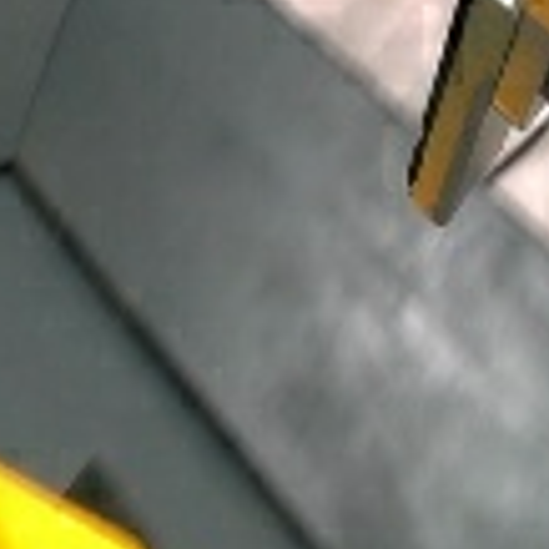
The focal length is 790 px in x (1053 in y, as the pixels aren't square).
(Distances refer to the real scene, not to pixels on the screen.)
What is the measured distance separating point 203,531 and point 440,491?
0.13m

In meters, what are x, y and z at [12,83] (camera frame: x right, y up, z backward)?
(-0.182, 0.099, -0.529)

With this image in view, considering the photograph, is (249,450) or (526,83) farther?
(249,450)

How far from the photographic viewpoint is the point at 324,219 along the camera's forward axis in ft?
1.67

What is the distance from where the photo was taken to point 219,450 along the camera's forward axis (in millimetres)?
464

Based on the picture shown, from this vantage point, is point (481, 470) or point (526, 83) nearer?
point (526, 83)

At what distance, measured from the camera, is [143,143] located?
20.89 inches

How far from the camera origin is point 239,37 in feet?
1.83

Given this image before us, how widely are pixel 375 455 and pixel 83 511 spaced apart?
0.592 feet

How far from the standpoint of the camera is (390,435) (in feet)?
1.51

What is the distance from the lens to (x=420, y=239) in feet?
1.65

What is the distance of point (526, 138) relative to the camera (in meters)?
0.60

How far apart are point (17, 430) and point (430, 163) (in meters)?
0.28

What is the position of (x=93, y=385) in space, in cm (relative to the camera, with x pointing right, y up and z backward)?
(-10.1, -4.6, -44.2)

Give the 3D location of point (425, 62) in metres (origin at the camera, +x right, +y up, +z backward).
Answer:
(0.119, 0.126, -0.625)

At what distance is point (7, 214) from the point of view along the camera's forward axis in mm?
503

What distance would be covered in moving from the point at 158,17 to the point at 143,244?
0.462 feet

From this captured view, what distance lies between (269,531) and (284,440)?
1.52 inches

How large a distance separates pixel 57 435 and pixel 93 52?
24.0cm

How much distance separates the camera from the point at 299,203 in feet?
1.68
